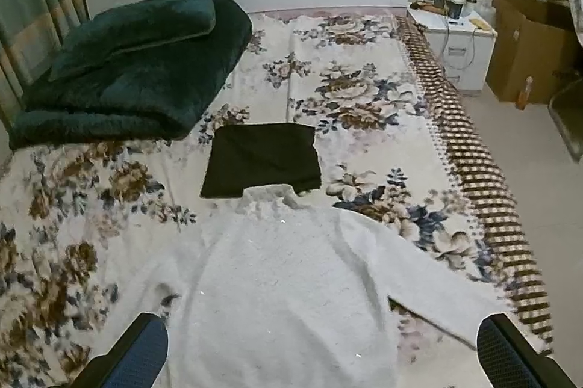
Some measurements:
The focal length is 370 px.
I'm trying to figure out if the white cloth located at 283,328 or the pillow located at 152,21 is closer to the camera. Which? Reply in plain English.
From the camera's viewpoint, the closer of the white cloth located at 283,328 and the pillow located at 152,21 is the white cloth.

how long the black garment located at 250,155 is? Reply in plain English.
The maximum extent of the black garment located at 250,155 is roughly 303 mm.

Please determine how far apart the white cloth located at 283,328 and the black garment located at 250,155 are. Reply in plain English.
The straight-line distance between the white cloth located at 283,328 and the black garment located at 250,155 is 492 mm.

